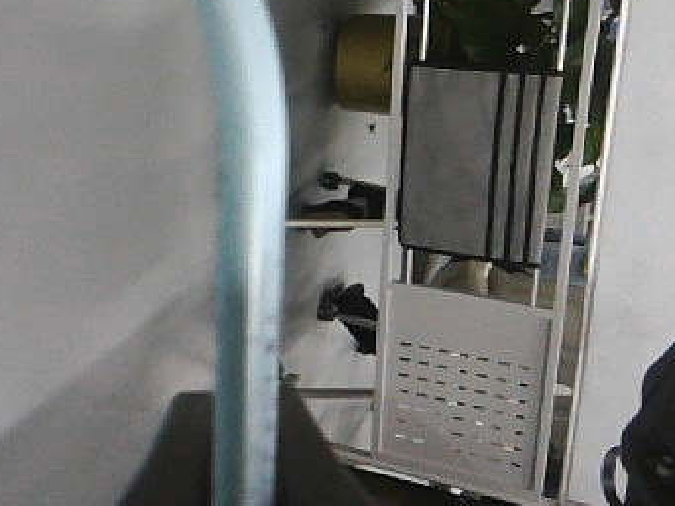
Judging from the image, how far is the surface at <670, 477> from the surface at <243, 497>? Report lengths in feet. Digits only. 1.1
what is distance of the surface at <670, 477> to the camera
Report lengths in feet. Digits only. 1.3
Determine whether the surface at <243, 497> is positioned farther from the camera than the surface at <60, 191>. True or false? false
Give me the depth of the surface at <455, 380>. Report lengths in feet. Digits only. 7.2
Tell me the distance from the viewpoint to the surface at <459, 111>. Report lengths in feet. Digits only. 6.5
Depth estimate for the surface at <195, 99>, please. Report lengths in feet. Digits only. 6.1
Quick one: depth of the surface at <522, 152>? Report lengths in feet. Digits only. 6.4
